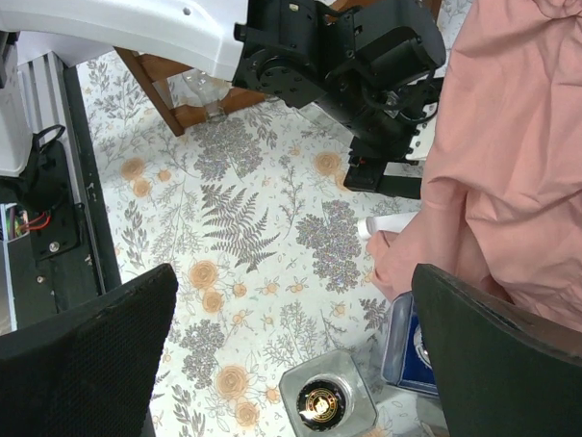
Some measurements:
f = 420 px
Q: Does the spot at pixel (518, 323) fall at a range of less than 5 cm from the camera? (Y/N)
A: N
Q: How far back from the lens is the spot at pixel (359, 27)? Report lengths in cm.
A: ~33.6 cm
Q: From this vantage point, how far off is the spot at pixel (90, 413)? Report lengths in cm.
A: ~8.9 cm
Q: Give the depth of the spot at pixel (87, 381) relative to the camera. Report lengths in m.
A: ~0.087 m
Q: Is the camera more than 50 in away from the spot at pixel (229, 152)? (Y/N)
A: N
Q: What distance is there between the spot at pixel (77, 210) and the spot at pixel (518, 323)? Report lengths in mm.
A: ~658 mm
